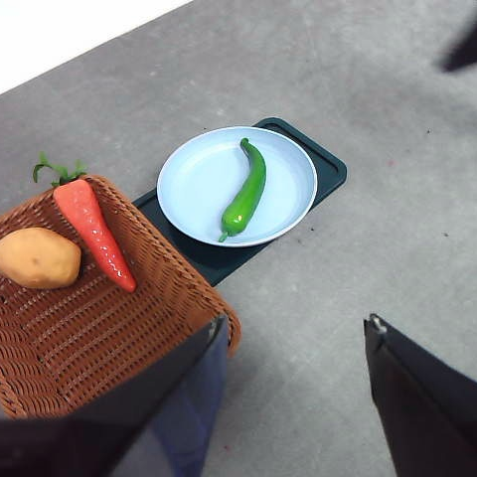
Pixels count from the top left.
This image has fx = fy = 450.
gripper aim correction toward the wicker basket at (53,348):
left 25 cm and down 19 cm
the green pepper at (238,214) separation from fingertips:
42 cm
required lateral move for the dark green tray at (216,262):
left
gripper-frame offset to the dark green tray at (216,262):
left 10 cm, down 14 cm and forward 38 cm
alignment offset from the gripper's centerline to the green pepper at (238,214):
left 7 cm and down 9 cm
